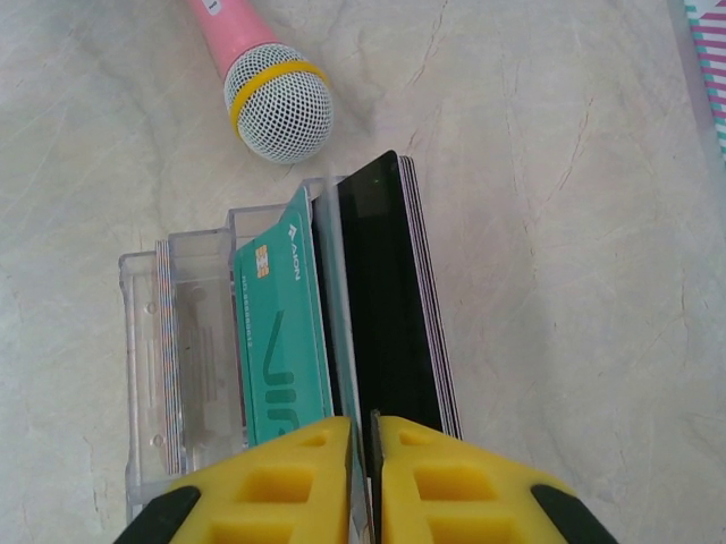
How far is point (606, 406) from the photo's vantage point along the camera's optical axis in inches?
9.75

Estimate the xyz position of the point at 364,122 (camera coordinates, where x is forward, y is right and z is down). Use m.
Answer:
(0.259, 0.004, -0.088)

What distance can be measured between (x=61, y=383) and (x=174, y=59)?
178mm

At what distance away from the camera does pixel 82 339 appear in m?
0.205

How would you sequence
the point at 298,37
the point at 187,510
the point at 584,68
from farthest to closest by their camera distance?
the point at 584,68 → the point at 298,37 → the point at 187,510

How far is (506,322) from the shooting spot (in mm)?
248

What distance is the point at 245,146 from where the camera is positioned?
0.242 meters

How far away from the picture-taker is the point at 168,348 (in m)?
0.160

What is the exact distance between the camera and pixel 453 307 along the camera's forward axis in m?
0.244

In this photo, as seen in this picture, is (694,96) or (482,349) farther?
(694,96)

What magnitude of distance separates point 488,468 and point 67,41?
288mm

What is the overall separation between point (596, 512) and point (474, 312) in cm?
12.2

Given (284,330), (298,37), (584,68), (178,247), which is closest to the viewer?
(284,330)

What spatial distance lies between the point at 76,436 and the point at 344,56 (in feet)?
0.803

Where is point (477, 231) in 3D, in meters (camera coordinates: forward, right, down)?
(0.257, 0.069, -0.024)

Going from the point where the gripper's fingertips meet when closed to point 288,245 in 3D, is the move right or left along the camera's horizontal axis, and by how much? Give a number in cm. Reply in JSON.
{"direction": "left", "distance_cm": 2.4}

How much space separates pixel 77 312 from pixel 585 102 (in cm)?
32.5

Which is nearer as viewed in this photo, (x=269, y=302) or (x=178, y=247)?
(x=269, y=302)

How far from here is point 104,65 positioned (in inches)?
9.33

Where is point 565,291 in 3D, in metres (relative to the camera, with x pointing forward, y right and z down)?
(0.259, 0.121, 0.011)

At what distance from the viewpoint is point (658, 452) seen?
9.75 inches

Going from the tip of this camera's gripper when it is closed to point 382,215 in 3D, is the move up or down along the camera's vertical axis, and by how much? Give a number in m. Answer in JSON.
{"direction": "up", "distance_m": 0.051}

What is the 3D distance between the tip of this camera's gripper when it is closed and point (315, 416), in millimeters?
41

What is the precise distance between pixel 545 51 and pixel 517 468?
30.9 cm

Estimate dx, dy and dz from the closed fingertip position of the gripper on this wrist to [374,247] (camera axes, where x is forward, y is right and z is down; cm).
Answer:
(3.4, 0.3, -4.2)

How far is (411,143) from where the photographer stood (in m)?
0.262

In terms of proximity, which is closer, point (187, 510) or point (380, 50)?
point (187, 510)
